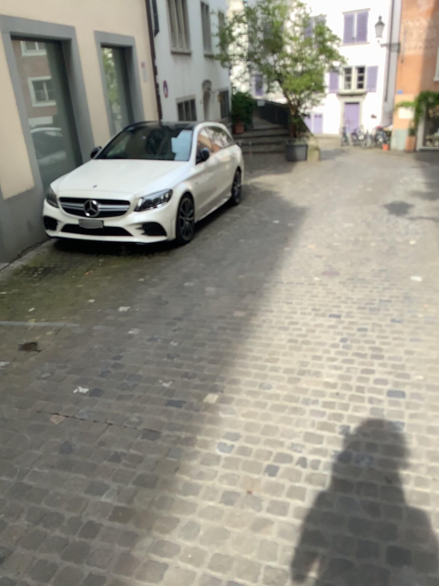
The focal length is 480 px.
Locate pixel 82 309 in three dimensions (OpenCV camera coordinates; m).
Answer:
(-1.19, 0.20, 4.20)

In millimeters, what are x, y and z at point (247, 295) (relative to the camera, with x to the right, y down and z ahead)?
(251, 77, 4250)

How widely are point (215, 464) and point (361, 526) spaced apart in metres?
0.68

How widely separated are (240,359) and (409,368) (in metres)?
1.04

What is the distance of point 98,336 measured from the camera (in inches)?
143

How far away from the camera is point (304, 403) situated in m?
2.64

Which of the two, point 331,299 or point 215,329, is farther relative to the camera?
point 331,299

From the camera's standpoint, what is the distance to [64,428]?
2537 mm

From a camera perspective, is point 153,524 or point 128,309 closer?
point 153,524

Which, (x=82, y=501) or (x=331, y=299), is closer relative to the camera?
(x=82, y=501)

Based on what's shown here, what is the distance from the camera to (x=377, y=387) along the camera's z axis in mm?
2754

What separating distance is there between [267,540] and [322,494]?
336 mm

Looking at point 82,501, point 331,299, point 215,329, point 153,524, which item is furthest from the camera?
point 331,299

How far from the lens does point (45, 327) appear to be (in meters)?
3.87

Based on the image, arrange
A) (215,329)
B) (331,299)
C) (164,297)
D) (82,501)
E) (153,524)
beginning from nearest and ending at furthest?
1. (153,524)
2. (82,501)
3. (215,329)
4. (331,299)
5. (164,297)

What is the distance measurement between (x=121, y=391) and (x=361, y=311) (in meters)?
1.96

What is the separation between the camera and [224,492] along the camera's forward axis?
80.7 inches

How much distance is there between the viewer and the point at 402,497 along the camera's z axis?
1.98m

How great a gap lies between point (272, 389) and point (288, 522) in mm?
966

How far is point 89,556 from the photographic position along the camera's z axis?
178 cm

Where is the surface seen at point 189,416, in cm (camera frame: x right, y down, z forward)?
(-15, 70, 258)

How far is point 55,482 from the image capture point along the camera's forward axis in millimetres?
2152

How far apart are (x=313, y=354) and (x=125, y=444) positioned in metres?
1.36
